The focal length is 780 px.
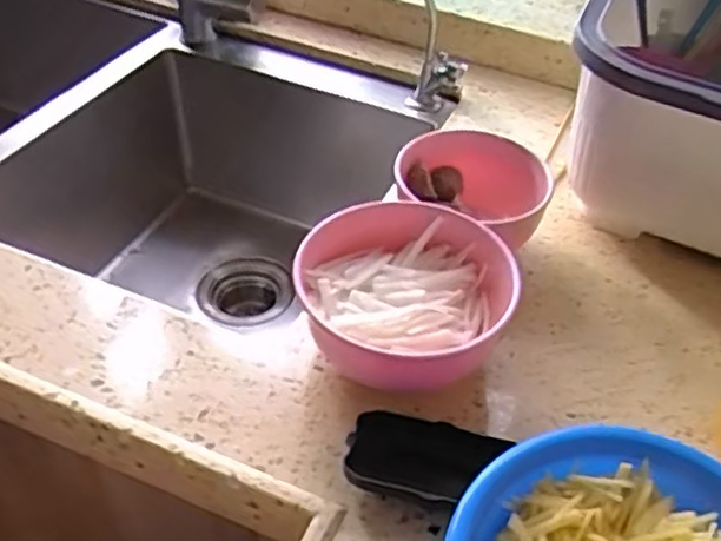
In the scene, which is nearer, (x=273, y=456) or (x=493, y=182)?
(x=273, y=456)

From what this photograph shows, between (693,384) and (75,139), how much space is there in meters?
0.837

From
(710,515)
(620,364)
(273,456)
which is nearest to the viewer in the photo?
(710,515)

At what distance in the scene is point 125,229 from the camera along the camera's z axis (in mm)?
1110

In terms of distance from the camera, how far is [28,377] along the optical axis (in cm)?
55.3

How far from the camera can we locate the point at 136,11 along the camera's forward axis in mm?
1010

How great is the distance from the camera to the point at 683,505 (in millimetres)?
436

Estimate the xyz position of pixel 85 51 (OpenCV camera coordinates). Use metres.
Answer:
(-0.372, -0.298, 1.088)

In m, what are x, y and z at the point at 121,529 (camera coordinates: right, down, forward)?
(-0.214, 0.234, 0.723)

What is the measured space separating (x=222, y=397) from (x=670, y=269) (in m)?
0.384

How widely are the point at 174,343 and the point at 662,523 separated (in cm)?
35.3

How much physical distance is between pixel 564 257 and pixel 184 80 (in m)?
0.548

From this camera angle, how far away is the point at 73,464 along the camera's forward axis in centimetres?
65.8

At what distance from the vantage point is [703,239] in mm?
635

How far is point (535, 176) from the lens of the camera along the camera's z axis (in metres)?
0.645

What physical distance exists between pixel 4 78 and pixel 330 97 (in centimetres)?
57.9

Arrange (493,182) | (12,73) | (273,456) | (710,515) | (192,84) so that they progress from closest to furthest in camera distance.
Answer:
1. (710,515)
2. (273,456)
3. (493,182)
4. (192,84)
5. (12,73)

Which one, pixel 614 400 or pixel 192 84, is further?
pixel 192 84

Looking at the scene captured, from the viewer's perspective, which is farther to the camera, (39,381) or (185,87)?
(185,87)

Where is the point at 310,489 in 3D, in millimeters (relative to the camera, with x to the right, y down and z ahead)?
(-31, 138, 496)

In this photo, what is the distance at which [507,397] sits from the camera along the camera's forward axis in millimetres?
551

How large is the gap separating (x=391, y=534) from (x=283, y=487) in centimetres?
7.3

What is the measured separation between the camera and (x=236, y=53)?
94.8 cm
